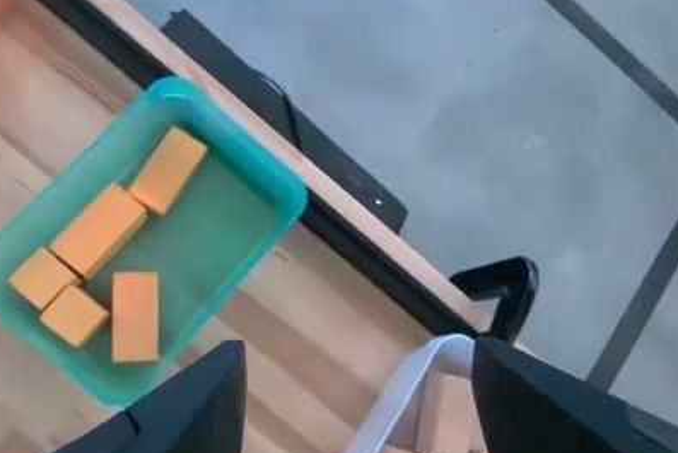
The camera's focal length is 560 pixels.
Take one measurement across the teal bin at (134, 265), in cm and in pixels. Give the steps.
Real span ≈ 19.0 cm
Edges: (38, 349), (237, 122)
Apparent span = √((237 - 38)² + (349 - 122)²) = 302 px
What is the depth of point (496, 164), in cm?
160.3
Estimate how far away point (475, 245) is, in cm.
154.0
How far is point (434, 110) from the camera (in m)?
1.585
